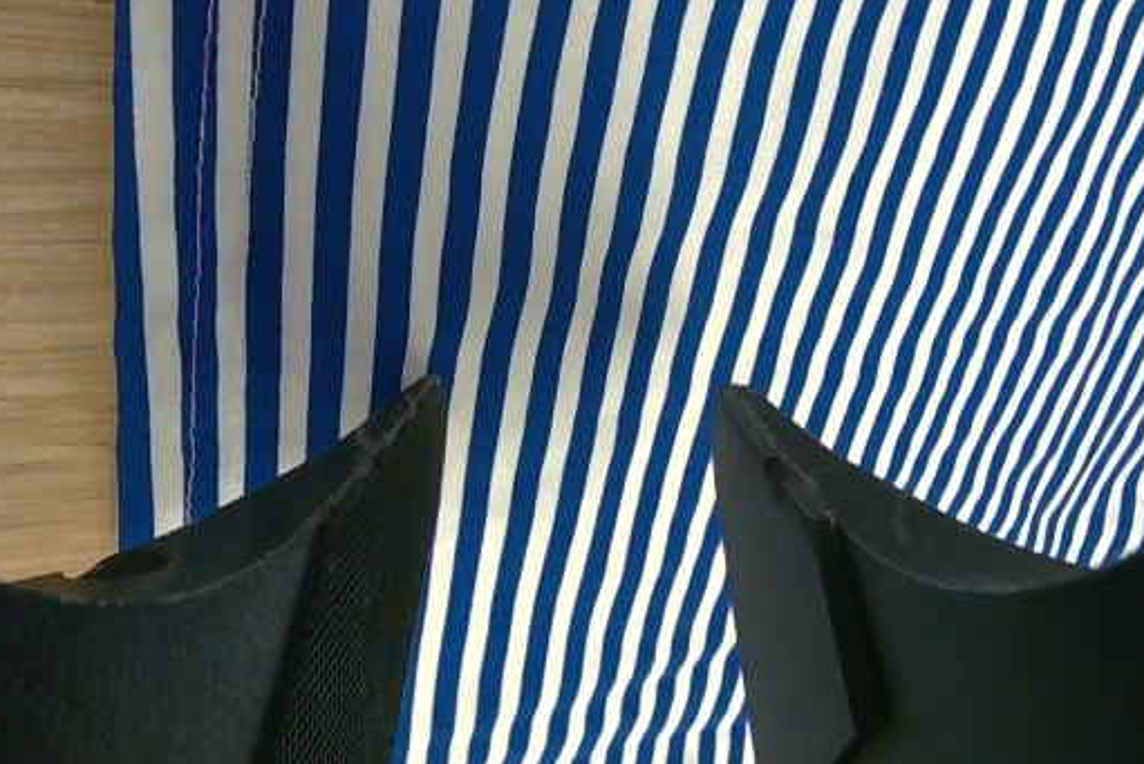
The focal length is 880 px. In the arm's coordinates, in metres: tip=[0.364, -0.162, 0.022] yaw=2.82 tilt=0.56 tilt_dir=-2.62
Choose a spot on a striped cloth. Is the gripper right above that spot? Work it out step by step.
Striped cloth: pixel (594, 84)
Where the gripper would land: (555, 363)
Offset right in the image ≈ 0.007 m
Offset up in the image ≈ 0.050 m
Image right, in the arm's axes = (cos(yaw), sin(yaw)) = (cos(2.82), sin(2.82)) = (-0.949, 0.316)
Image up, in the arm's axes = (-sin(yaw), cos(yaw)) = (-0.316, -0.949)
Move = offset right × image right + offset up × image up = 0.007 × (-0.949, 0.316) + 0.050 × (-0.316, -0.949) = (-0.022, -0.045) m
New position = tip + move = (0.364, -0.162) + (-0.022, -0.045) = (0.342, -0.207) m
Length of the move = √((-0.022)² + (-0.045)²) = 0.050 m
Lined up (within 0.02 m)? 0.050 ≥ 0.02, so no
